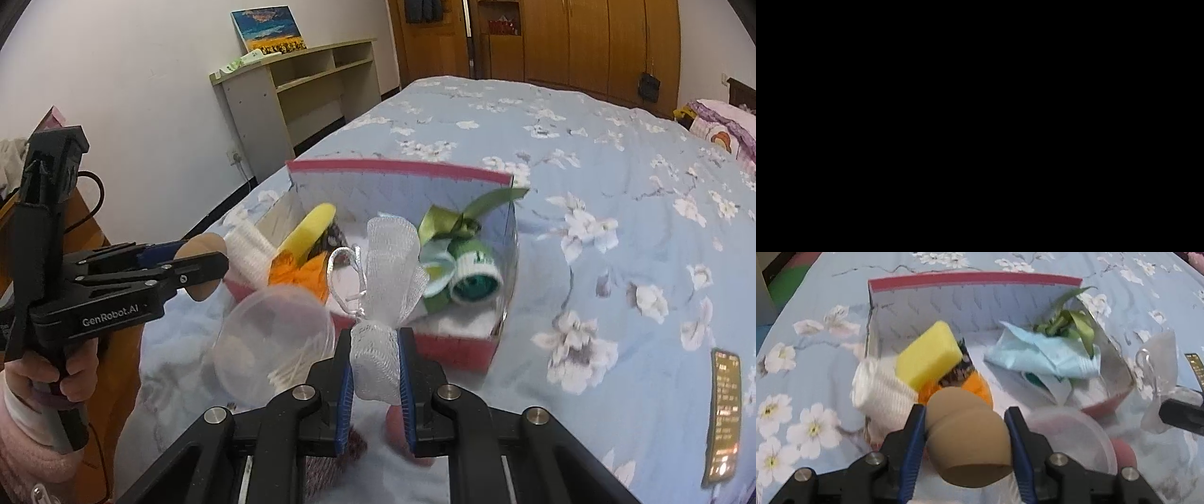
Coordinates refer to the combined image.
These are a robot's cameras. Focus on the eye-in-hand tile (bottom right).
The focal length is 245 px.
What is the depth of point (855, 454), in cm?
20.2
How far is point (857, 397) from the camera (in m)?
0.169
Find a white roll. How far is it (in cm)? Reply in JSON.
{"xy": [882, 392], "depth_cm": 18.3}
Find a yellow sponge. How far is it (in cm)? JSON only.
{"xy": [930, 358], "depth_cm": 23.1}
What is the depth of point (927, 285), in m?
0.268
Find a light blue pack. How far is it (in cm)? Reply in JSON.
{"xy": [1046, 356], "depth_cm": 23.8}
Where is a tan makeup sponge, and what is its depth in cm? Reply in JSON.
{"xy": [970, 442], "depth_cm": 9.4}
